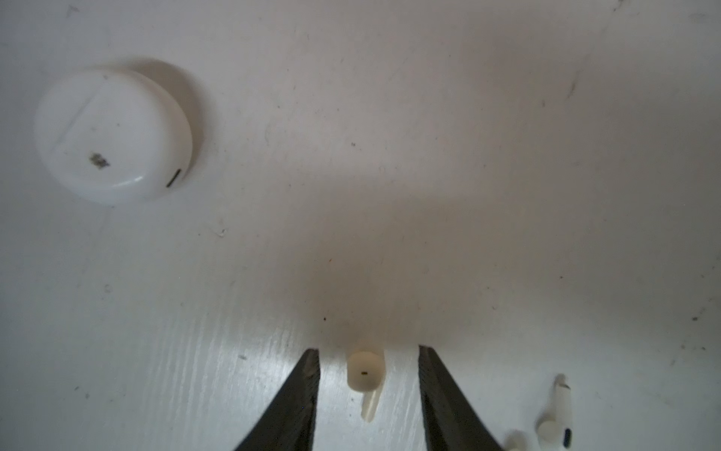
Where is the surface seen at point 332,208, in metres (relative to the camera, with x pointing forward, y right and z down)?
(0.117, -0.016, -0.005)

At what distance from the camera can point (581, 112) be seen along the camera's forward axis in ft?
0.431

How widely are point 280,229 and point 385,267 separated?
0.168 feet

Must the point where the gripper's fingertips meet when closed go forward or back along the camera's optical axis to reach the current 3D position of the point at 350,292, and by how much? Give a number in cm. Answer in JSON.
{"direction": "forward", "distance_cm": 2.4}

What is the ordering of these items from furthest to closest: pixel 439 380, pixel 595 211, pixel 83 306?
pixel 595 211
pixel 83 306
pixel 439 380

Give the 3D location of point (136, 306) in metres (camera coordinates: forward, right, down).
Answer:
(0.108, -0.098, 0.034)

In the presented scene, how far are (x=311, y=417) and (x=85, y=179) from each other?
0.366ft

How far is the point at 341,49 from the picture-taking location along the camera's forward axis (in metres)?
0.118

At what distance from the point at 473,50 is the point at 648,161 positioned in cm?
11.0

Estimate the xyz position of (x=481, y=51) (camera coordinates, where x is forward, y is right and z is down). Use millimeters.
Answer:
(126, 58, -79)

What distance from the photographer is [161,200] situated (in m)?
0.108

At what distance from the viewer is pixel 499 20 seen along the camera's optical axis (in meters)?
0.128

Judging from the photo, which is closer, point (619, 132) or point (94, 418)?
point (94, 418)

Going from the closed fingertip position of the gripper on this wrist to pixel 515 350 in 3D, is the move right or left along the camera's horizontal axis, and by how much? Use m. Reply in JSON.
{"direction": "right", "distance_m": 0.074}

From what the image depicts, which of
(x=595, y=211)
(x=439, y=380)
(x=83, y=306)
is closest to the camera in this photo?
(x=439, y=380)

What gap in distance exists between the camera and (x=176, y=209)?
0.109 meters

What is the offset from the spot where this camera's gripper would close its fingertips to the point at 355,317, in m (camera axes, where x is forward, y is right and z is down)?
(0.024, -0.006, -0.008)

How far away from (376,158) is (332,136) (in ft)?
0.073

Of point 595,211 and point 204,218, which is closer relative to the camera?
point 204,218

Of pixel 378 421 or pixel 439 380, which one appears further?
pixel 378 421

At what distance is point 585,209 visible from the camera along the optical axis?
131 millimetres

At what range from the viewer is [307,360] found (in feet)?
0.277

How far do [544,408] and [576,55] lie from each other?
0.560ft

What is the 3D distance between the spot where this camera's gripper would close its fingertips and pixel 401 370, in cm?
3.5

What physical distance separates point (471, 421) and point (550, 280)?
0.095 meters

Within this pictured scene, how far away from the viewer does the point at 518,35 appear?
0.422 feet

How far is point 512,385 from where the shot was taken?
0.414 ft
